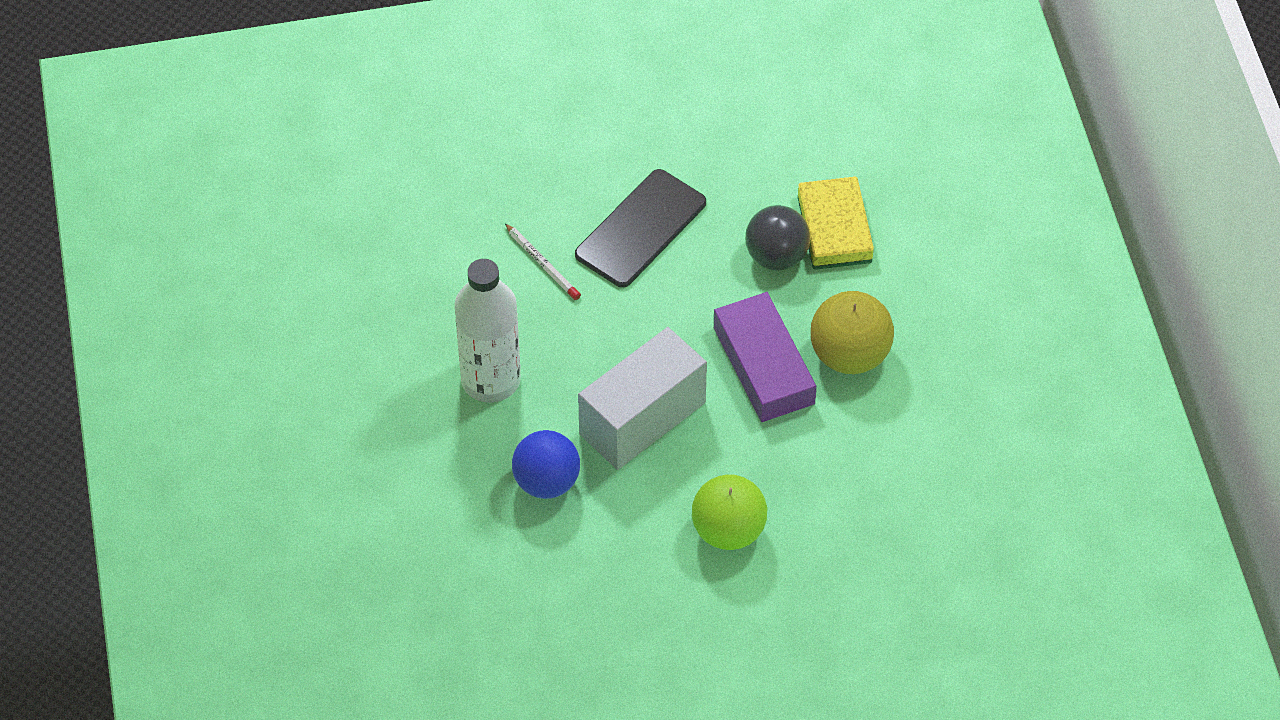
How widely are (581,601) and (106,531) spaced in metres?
0.469

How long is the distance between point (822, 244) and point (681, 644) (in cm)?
47.5

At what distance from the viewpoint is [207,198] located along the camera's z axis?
124.86 inches

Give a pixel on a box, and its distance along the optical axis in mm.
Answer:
(642,398), 2943 mm

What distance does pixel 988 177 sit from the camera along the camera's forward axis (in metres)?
3.187

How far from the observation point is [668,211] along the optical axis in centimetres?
315.2

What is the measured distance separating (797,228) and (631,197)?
0.632 ft

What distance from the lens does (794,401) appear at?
9.868 ft

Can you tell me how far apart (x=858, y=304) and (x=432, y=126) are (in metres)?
0.527

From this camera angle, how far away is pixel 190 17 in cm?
446.1

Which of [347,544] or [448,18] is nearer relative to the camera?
[347,544]

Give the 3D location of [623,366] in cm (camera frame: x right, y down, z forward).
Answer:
(-1.6, 0.6, 296.4)

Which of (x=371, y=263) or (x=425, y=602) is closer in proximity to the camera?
(x=425, y=602)

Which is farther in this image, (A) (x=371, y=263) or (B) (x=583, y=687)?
(A) (x=371, y=263)

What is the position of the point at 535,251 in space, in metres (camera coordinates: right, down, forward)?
(-0.108, -0.112, 3.123)

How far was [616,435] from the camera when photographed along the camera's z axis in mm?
2933

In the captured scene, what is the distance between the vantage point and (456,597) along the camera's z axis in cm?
290.6

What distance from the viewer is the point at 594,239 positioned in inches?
123.31
